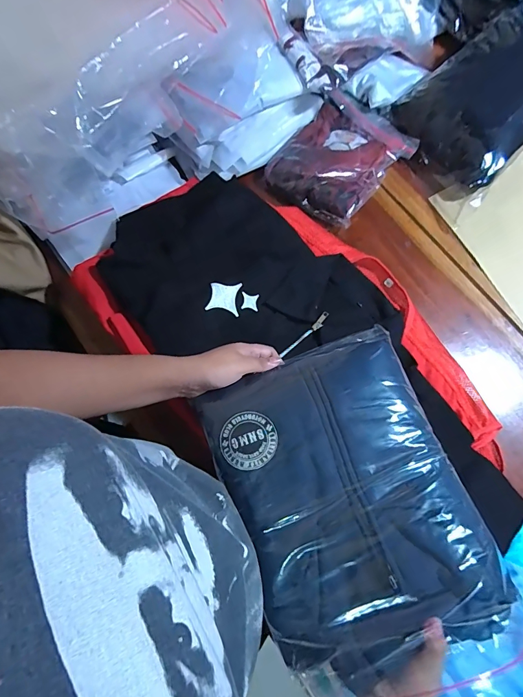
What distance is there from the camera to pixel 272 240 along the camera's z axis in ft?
1.80

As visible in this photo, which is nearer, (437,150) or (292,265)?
(292,265)

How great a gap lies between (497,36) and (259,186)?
445mm

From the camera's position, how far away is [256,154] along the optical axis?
65.2cm

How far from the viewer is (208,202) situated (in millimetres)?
589

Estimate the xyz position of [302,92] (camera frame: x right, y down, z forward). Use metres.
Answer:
(0.067, -0.421, 0.641)

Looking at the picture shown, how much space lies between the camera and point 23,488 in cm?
18.2

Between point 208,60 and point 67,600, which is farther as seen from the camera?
point 208,60

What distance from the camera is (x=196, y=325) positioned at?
521mm

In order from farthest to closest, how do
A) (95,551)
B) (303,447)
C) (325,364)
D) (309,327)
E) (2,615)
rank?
(309,327) → (325,364) → (303,447) → (95,551) → (2,615)

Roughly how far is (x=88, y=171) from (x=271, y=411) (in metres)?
0.49

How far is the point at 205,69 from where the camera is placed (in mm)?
563

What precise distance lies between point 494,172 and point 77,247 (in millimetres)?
687

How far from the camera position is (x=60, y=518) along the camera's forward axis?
0.602 ft

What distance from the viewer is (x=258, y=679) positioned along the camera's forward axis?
54.9 cm

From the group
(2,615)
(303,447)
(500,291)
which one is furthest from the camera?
(500,291)

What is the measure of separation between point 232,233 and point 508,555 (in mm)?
555

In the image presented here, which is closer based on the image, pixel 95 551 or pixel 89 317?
pixel 95 551

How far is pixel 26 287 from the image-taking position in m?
0.56

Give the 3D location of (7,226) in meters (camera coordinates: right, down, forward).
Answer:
(-0.386, -0.184, 0.569)

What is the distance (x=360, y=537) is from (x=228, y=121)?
62.7 centimetres

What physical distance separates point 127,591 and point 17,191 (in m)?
0.56

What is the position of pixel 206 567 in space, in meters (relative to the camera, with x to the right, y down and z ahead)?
(-0.044, 0.176, 0.284)
